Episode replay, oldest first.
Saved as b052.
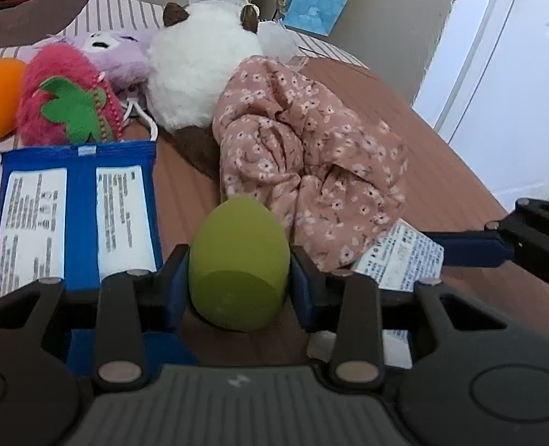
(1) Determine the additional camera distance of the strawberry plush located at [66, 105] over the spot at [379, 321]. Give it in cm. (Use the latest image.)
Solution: From the viewpoint, the strawberry plush located at [66, 105] is farther than the spot at [379, 321] by approximately 9.2 centimetres.
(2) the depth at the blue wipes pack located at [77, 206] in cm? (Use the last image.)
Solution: Measured from the camera, the blue wipes pack located at [77, 206] is 16.1 centimetres away.
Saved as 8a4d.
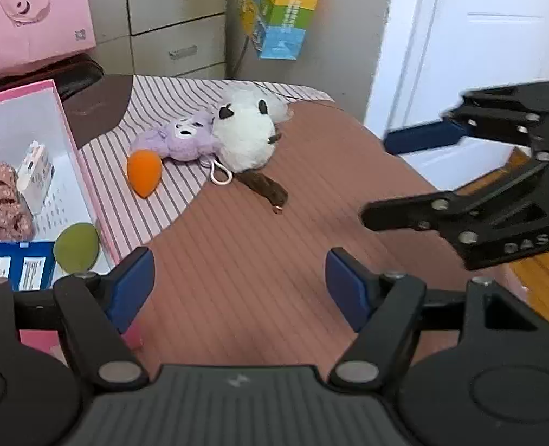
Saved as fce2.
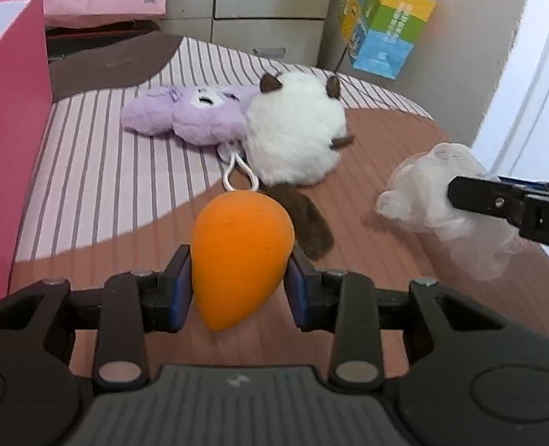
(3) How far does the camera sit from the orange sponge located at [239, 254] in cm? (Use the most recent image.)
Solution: The z-distance from the camera to the orange sponge located at [239, 254] is 13.5 centimetres.
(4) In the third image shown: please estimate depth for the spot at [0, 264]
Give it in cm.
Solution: The spot at [0, 264] lies at roughly 17.8 centimetres from the camera.
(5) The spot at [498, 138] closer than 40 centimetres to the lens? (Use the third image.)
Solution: Nope
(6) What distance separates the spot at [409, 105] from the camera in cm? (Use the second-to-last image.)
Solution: The distance from the camera to the spot at [409, 105] is 95.4 centimetres.
